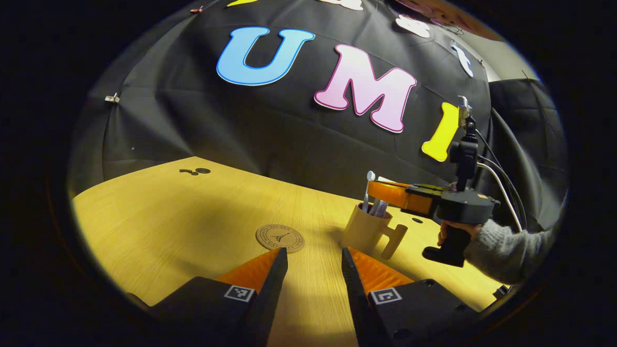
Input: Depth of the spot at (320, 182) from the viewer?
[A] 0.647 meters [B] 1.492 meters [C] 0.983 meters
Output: [A] 0.647 meters
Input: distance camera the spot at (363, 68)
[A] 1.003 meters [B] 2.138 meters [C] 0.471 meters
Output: [C] 0.471 meters
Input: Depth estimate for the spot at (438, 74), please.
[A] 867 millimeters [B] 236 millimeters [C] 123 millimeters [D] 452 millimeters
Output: [D] 452 millimeters
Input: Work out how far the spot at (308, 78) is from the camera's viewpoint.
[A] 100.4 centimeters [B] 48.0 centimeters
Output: [B] 48.0 centimeters
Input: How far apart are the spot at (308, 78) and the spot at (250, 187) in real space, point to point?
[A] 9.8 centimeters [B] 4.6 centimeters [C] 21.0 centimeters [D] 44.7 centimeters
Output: [D] 44.7 centimeters
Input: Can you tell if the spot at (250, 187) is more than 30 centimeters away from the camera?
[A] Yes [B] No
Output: [A] Yes
